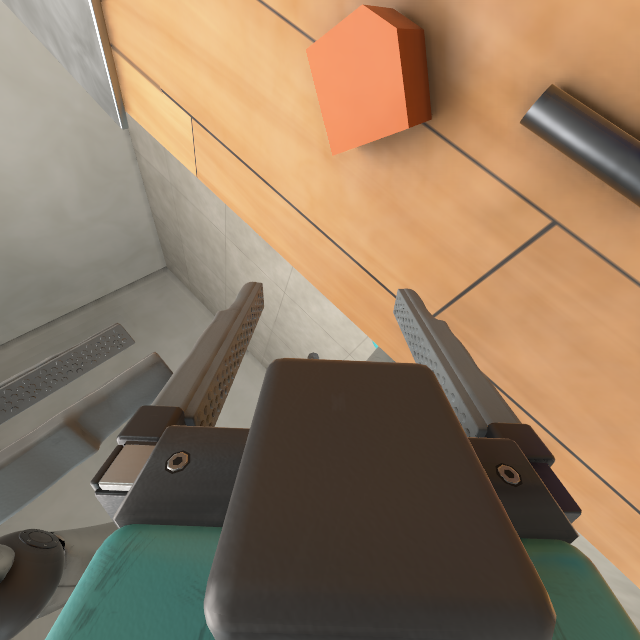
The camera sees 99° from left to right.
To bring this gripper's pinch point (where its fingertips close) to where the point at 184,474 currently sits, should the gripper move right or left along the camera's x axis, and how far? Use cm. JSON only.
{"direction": "left", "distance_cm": 3.2}

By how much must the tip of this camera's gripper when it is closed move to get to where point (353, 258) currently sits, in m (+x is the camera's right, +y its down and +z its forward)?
(0.027, -0.046, 0.095)

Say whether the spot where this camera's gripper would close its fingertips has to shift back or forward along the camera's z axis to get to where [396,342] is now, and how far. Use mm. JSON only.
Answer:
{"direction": "forward", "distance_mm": 123}

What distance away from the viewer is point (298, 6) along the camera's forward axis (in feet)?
0.569

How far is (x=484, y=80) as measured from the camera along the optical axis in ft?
0.455

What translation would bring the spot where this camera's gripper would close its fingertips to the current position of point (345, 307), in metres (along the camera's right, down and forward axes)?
(0.024, -0.001, 0.145)

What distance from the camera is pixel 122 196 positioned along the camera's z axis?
7.456 ft

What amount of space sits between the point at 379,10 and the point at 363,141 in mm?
54

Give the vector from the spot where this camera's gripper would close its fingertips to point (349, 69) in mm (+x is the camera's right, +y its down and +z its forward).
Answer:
(10, -123, -20)

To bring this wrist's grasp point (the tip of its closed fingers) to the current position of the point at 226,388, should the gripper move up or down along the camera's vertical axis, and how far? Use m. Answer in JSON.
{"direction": "down", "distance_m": 0.040}

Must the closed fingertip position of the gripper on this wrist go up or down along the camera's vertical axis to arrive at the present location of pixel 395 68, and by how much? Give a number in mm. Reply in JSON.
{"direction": "up", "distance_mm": 111}

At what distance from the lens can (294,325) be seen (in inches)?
79.41

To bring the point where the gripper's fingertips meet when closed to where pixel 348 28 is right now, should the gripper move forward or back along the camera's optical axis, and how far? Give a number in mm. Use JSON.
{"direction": "back", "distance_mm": 30}

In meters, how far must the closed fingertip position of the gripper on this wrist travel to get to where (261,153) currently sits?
0.187

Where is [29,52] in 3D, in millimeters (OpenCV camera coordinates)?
(-1497, -1378, 1401)

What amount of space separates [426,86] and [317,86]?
2.48 inches

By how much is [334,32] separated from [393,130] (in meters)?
0.057

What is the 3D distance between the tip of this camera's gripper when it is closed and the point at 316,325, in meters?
1.651

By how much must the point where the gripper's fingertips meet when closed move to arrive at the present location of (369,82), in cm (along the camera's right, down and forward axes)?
(2.1, -11.3, -2.3)

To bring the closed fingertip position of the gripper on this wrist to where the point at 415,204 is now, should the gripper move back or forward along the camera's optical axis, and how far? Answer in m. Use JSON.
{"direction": "forward", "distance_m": 0.028}
